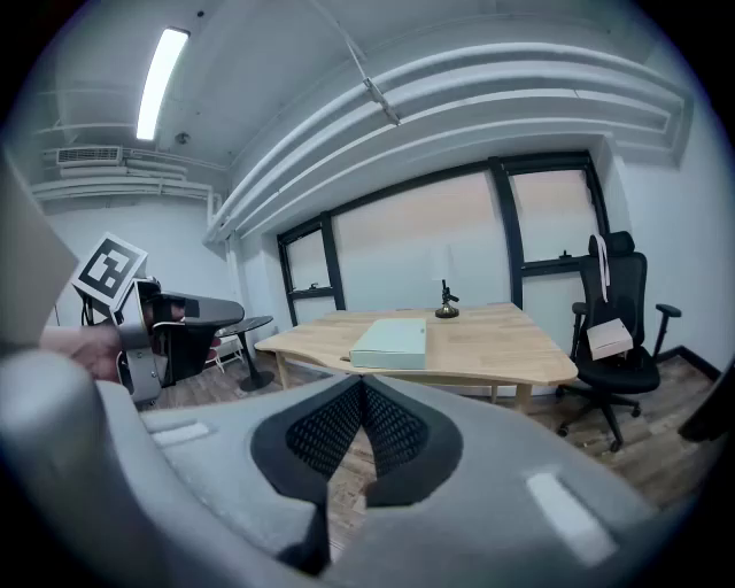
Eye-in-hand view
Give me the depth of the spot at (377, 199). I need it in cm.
150.1 cm or so.

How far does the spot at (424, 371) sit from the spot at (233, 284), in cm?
That's roughly 291.8 cm.

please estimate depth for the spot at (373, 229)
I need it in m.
It's 1.601 m away.

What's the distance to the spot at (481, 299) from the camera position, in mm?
The camera is 1243 mm from the spot at (481, 299).

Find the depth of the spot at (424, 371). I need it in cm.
About 45.9 cm from the camera.

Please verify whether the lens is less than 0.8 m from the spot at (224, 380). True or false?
false

